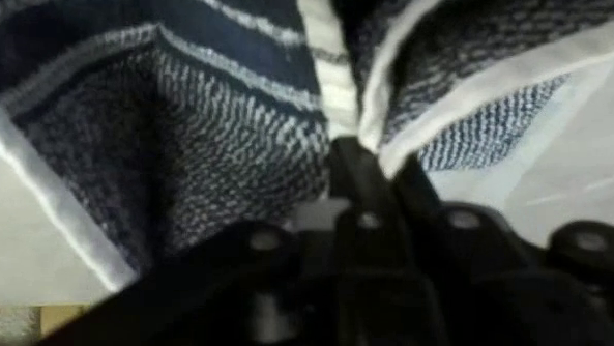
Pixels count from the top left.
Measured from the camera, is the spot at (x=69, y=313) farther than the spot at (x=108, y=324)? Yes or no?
yes
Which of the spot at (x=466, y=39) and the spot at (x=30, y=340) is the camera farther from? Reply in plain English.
The spot at (x=30, y=340), I'd say.
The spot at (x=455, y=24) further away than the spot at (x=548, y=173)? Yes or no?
no
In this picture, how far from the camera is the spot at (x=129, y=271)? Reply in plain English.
Depth: 18.1 centimetres.
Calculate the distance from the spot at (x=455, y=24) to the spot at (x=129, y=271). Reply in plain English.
Straight line: 9.4 centimetres.
